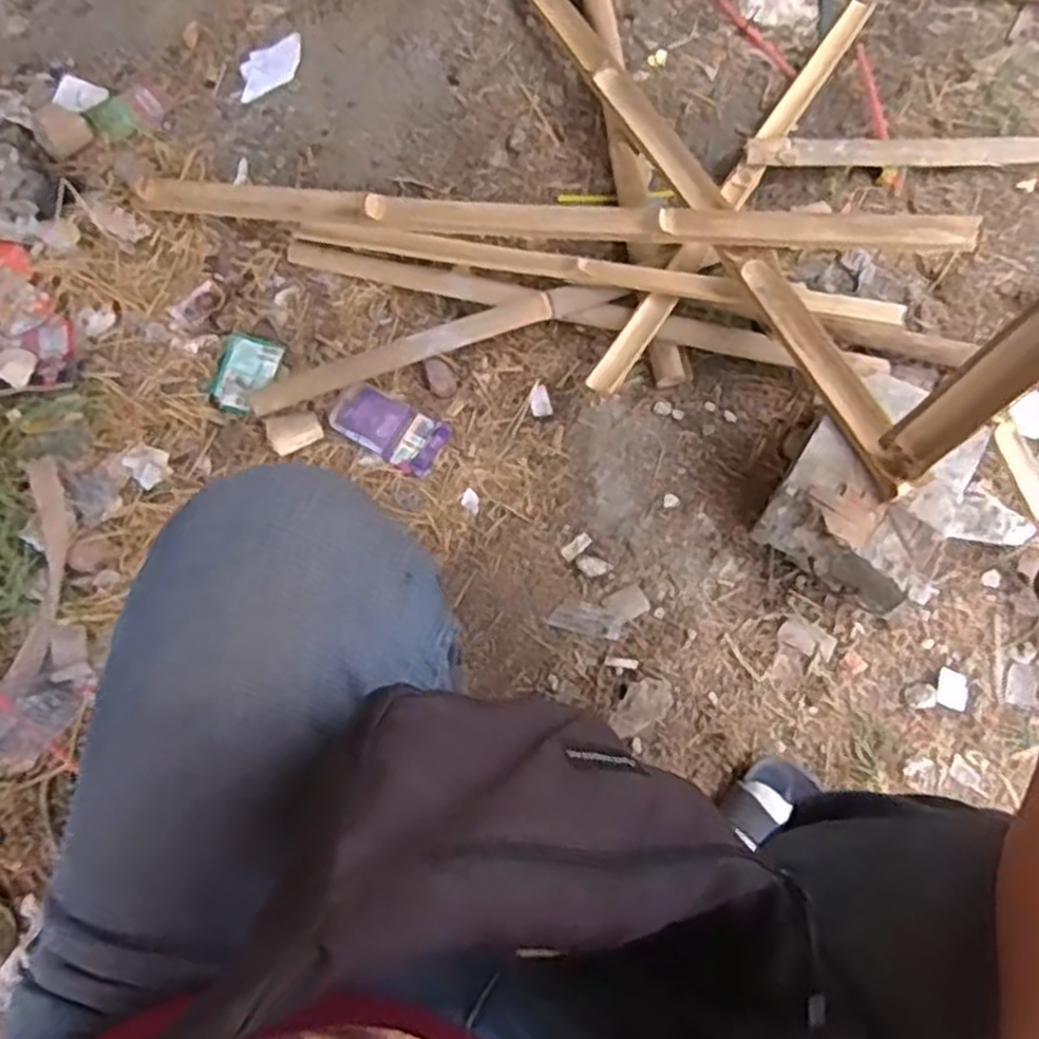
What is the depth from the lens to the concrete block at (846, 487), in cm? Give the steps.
Edge pixels: (924, 390), (811, 575)
Physical size across the line of sight ~ 21.3 cm
Apparent size = sqrt((924 - 811)**2 + (575 - 390)**2) = 217 px
Focal length ~ 830 px
Depth = focal length * physical size / apparent size = 830 * 21.3 / 217 = 81.5 cm
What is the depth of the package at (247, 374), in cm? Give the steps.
Edge pixels: (258, 337), (232, 413)
Physical size across the line of sight ~ 9.2 cm
Apparent size = sqrt((258 - 232)**2 + (413 - 337)**2) = 80 px
Depth = focal length * physical size / apparent size = 830 * 9.2 / 80 = 95.4 cm
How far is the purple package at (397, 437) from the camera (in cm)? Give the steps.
Edge pixels: (337, 401), (440, 453)
Physical size across the line of sight ~ 12.9 cm
Apparent size = sqrt((440 - 337)**2 + (453 - 401)**2) = 115 px
Depth = focal length * physical size / apparent size = 830 * 12.9 / 115 = 93.1 cm
